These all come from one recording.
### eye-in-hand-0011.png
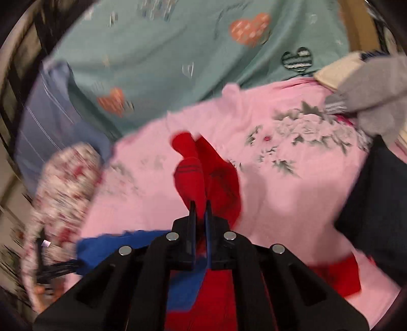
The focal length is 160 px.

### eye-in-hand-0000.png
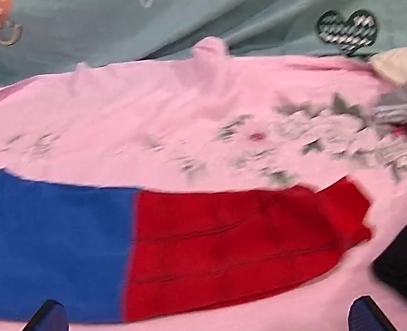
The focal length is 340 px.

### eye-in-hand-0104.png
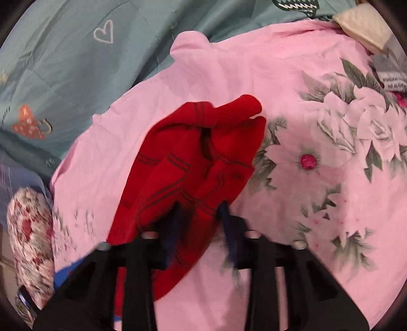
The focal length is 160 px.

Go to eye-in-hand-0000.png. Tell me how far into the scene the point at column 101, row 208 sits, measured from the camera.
0.346 meters

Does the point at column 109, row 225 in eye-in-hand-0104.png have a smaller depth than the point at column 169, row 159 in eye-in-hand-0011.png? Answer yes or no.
Yes

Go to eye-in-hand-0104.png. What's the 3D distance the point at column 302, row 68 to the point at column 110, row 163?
0.302 meters

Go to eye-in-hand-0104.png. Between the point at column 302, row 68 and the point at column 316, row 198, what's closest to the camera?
The point at column 316, row 198

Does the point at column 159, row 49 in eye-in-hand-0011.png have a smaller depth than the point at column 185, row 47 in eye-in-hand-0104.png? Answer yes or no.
No

